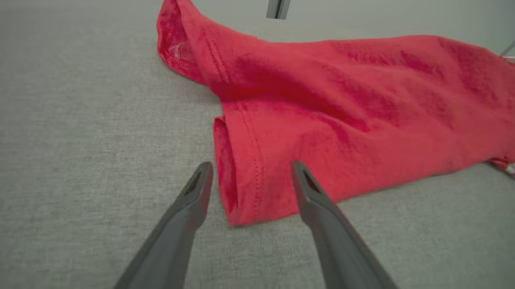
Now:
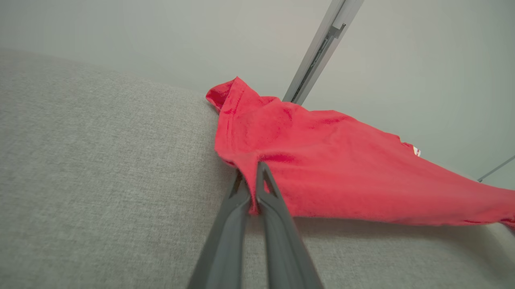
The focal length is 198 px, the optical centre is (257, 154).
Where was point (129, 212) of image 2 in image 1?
[136, 63]
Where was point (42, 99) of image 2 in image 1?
[57, 23]
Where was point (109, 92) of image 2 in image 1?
[102, 13]
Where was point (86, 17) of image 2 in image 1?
out of view
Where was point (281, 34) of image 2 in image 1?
out of view
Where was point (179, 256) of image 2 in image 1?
[174, 78]
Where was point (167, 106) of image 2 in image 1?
[149, 15]
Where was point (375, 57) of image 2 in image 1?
out of view
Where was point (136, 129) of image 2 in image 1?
[129, 28]
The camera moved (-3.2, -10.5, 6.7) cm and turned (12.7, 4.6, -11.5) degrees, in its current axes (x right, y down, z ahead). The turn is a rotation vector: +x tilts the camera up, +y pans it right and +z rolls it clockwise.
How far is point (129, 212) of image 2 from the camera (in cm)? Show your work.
In image 1: (136, 63)
Lens distortion: small
Corrected for the turn = (136, 63) rotated by (-12.7, -4.6, 11.5) degrees = (141, 86)
Parallax in y = 86 − 212 = -126 px
Pixels from centre = 86 − 154 = -68 px
Depth = (focal length × move down − pixels from centre × move ahead) ÷ parallax = (198 × (-10.5) − (-68) × 6.7) ÷ (-126) = (-2079 − (-455.6)) ÷ (-126) = -1623.4 ÷ (-126) = 12.9 cm
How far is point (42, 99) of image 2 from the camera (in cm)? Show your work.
In image 1: (57, 23)
Lens distortion: too large to triangulate
Estimated depth ≈ 16.9 cm
